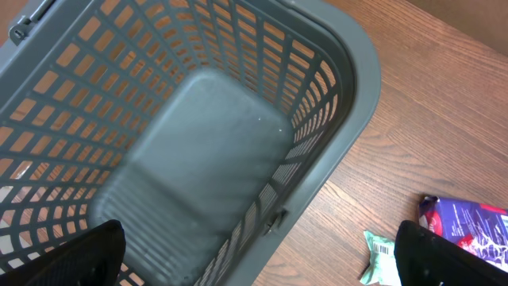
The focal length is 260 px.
1. What is the projected distance from the fingertips to the grey basket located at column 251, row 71 along the approach direction in cm?
about 33.1 cm
2. What is the projected distance from the fingertips to the purple packet located at column 470, row 222 along the approach direction in cm?
about 22.0 cm
3. What is the projected distance from the fingertips to the teal packet located at column 382, row 272 along the approach direction in cm?
about 21.6 cm
4. Please report the left/right offset of the teal packet located at column 382, row 272 from the gripper. In cm, please.
21.1 cm right
5. For alignment with the purple packet located at column 470, row 222, is a left correction of the hand required? Yes or no?
no
6. how far is the teal packet located at column 382, row 272 off the gripper line vertically in the hand cam
In cm, please.
30.5 cm down
